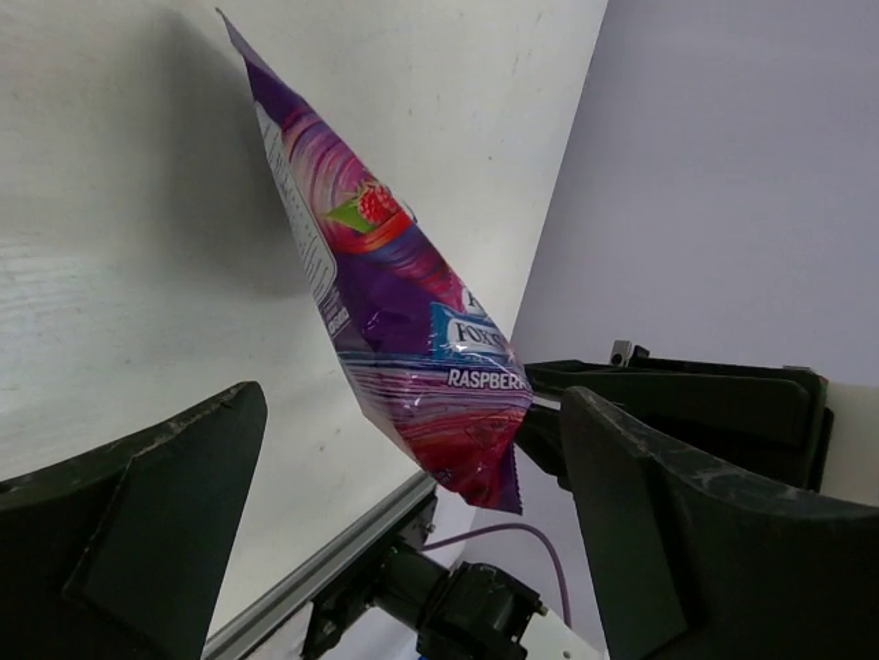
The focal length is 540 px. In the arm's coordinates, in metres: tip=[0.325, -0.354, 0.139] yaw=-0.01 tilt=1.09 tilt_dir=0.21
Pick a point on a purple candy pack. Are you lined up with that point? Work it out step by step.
Purple candy pack: pixel (434, 374)
Where the gripper would land if it went straight down: (130, 283)
Error right in the image ≈ 0.013 m
Error up in the image ≈ -0.002 m
Image right, in the arm's axes = (cos(yaw), sin(yaw)) = (cos(-0.01), sin(-0.01)) = (1.000, -0.010)
Image up, in the arm's axes = (-sin(yaw), cos(yaw)) = (0.010, 1.000)
Move = error right × image right + error up × image up = 0.013 × (1.000, -0.010) + (-0.002) × (0.010, 1.000) = (0.013, -0.002) m
New position = tip + move = (0.325, -0.354) + (0.013, -0.002) = (0.338, -0.356) m
Distance to move = √(0.013² + (-0.002)²) = 0.013 m
Lined up (within 0.02 m)? 0.013 < 0.02, so yes
